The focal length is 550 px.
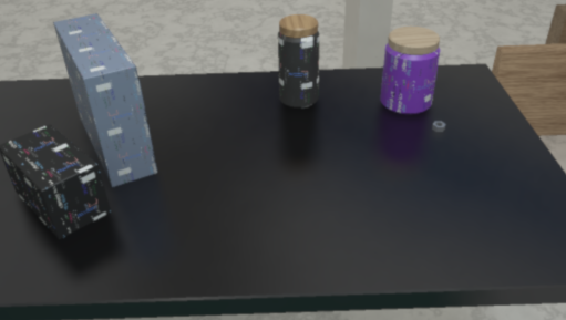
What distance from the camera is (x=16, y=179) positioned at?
67.0 centimetres

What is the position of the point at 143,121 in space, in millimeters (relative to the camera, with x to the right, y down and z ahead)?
(-174, -49, 683)

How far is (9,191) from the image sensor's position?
0.711 m

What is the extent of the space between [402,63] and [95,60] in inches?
16.50

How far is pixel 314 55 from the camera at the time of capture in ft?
2.663

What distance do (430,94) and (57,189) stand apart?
1.767 feet

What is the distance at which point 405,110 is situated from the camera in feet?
2.719

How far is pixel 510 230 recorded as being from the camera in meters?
0.632

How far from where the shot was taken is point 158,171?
73.8 cm

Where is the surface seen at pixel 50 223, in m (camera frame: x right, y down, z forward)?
(-0.269, 0.073, 0.632)

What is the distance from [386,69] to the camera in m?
0.820

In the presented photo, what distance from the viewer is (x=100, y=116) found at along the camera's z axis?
25.64 inches

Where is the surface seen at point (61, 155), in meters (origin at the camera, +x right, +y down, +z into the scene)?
(-0.261, -0.006, 0.643)

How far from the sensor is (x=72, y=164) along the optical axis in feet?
2.063
